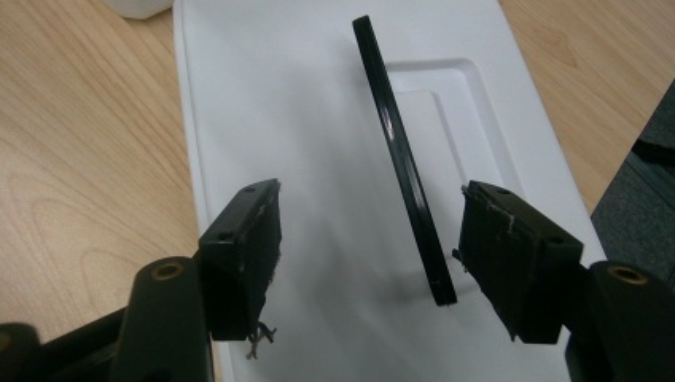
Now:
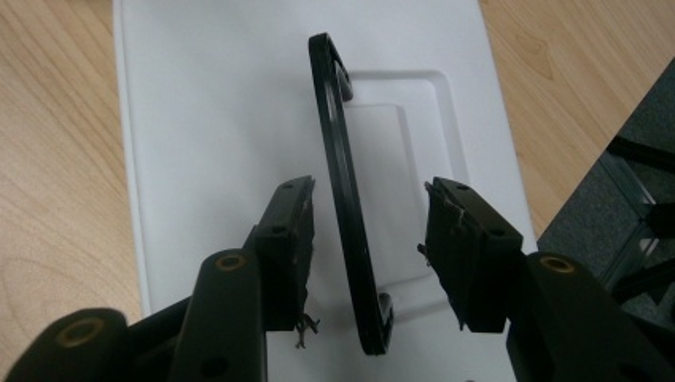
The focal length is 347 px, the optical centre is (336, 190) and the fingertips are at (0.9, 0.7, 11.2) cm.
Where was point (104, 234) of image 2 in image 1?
[169, 226]
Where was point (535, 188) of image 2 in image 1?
[579, 172]
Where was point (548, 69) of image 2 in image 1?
[571, 57]
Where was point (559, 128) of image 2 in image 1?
[592, 111]
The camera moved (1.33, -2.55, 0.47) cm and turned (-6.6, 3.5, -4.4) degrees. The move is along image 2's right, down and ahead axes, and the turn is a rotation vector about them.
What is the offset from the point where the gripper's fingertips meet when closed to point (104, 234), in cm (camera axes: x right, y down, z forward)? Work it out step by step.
Same point in image 1: (169, 226)
Lens distortion: small
Corrected for the turn = (169, 226) rotated by (6.6, -3.5, 4.4) degrees = (142, 172)
Parallax in y = 172 - 234 = -62 px
Pixels from centre = 172 - 190 = -18 px
Depth = (focal length * move down - pixels from centre * move ahead) / parallax = (347 * (-2.55) - (-18) * 0.47) / (-62) = (-884.85 - (-8.46)) / (-62) = -876.39 / (-62) = 14.1 cm
Right of the camera = (x - centre x) * depth / focal length = (104 - 336) * 14.1 / 347 = -9.4 cm
Down from the camera = (y - centre y) * depth / focal length = (234 - 190) * 14.1 / 347 = 1.8 cm
Offset = (right, down, depth) - fingertips = (-9.4, 1.8, 14.1) - (0.9, 0.7, 11.2) = (-10.3, 1.1, 2.9) cm
Is that point where the fingertips would close? no
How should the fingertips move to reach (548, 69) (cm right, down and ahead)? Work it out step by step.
Same point in image 1: (571, 57)
Lens distortion: small
Corrected for the turn = (571, 57) rotated by (6.6, -3.5, 4.4) degrees = (563, 34)
Parallax in y = 34 - 69 = -35 px
Pixels from centre = 34 - 190 = -156 px
Depth = (focal length * move down - pixels from centre * move ahead) / parallax = (347 * (-2.55) - (-156) * 0.47) / (-35) = (-884.85 - (-73.32)) / (-35) = -811.53 / (-35) = 23.2 cm
Right of the camera ~ 14.3 cm
Down from the camera ~ -8.2 cm
Offset = (right, down, depth) - fingertips = (14.3, -8.2, 23.2) - (0.9, 0.7, 11.2) = (13.4, -8.9, 12.0) cm
Is that point where the fingertips would close? no
